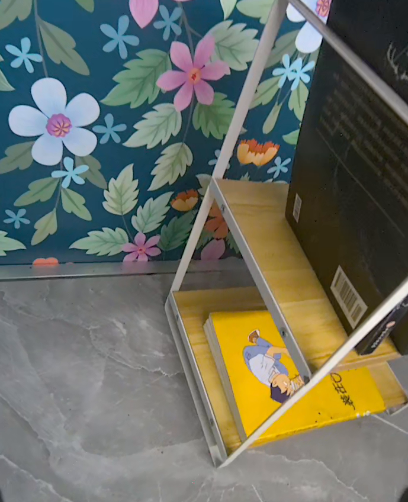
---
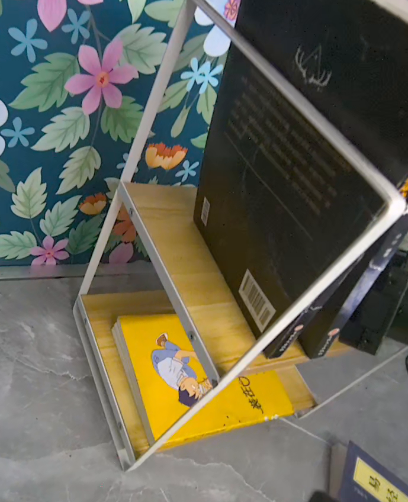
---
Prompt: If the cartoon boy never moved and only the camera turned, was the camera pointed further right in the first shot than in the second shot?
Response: No.

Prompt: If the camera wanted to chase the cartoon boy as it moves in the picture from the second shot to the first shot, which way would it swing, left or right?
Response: Right.

